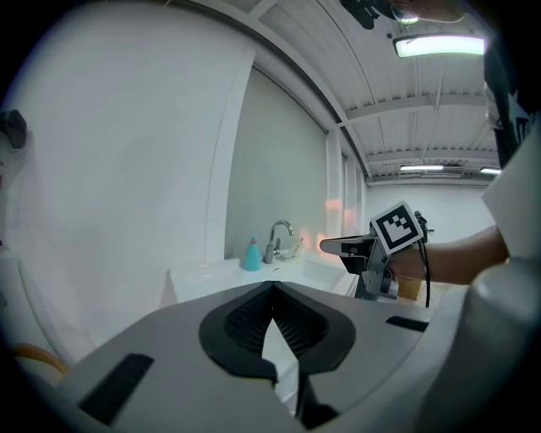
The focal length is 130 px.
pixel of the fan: not in this picture
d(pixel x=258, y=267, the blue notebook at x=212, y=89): not in view
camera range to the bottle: 598 mm
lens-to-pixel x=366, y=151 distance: 2881 mm
